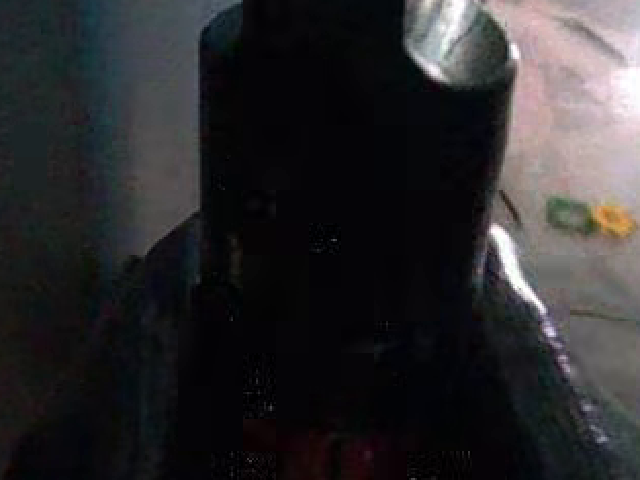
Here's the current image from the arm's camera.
Prompt: distance from camera to pixel column 616, row 429?
Response: Approximately 6.8 cm.

Prompt: How far away does pixel column 330, row 162 sit from the point where this was shot?
Response: Approximately 6.3 cm.

Prompt: I'd like the distance from the camera to pixel column 414, row 137.
Response: Approximately 6.3 cm.

Prompt: Judging from the image, how far is pixel column 546, row 429 from pixel column 215, row 33?
Response: Approximately 4.0 cm.

Prompt: Compute the depth of pixel column 250, row 215 in camera coordinates.
Response: Approximately 6.8 cm.

Prompt: Estimate the camera's range to pixel column 546, row 429.
Response: Approximately 6.6 cm.

